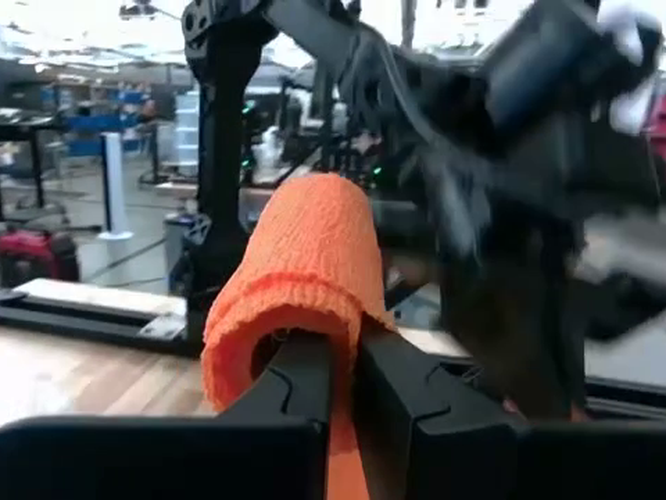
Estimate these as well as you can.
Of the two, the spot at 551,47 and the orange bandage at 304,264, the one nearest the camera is the orange bandage at 304,264.
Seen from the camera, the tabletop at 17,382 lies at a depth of 19 inches.
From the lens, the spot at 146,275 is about 118 inches away.
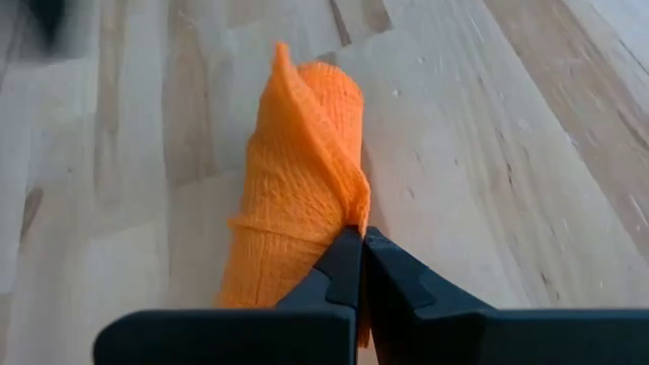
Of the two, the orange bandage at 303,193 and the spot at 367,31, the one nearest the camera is the orange bandage at 303,193.
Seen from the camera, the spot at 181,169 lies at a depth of 6 inches.
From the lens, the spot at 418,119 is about 6 inches away.
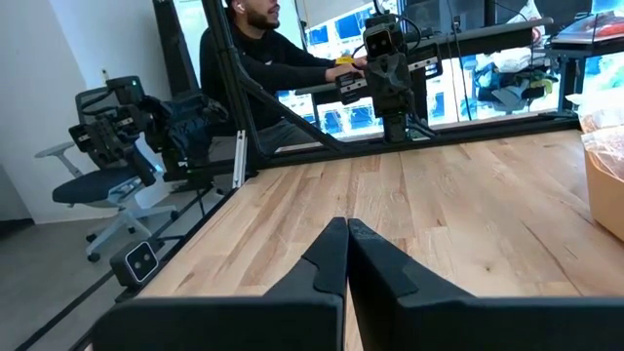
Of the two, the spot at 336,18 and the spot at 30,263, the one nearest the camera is the spot at 30,263.
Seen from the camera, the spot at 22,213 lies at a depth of 119 inches.
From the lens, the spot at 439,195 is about 20 inches away.
